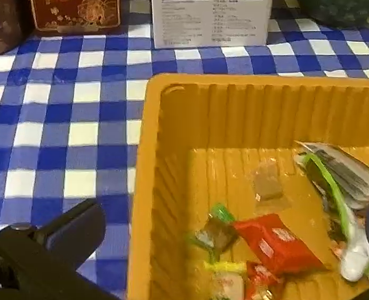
**Is the white-and-green packet located at (x=354, y=248) more than 34 cm from where the picture was taken?**
no

**Taking depth into account, what's the distance between the orange plastic tray located at (x=301, y=93) and the white-and-green packet located at (x=354, y=248)? Answer in a sentence.**
It comes to 13.7 cm.

**Which is closer to the camera if you compare the red packet located at (x=279, y=246) and the orange plastic tray located at (x=301, y=93)? Tell me briefly.**
The red packet.

**Say the depth of the grey-black sachet located at (x=346, y=174). Answer in a sentence.**
It's roughly 29.4 cm from the lens.

**Is the spot at pixel (x=362, y=34) nearer the camera than the spot at pixel (x=295, y=155) is?**
no

**How far does the spot at pixel (x=274, y=258) lie from the point of view of this shot? Tell me briefly.**
Close to 26.4 cm.

**The spot at pixel (x=359, y=195) — depth? Tell me briefly.**
Roughly 28.2 cm.

**When you look at this picture and think about how far things are from the camera, which would you say is nearer, the spot at pixel (x=14, y=242) or the spot at pixel (x=242, y=227)? Answer in a sentence.**
I'd say the spot at pixel (x=14, y=242).

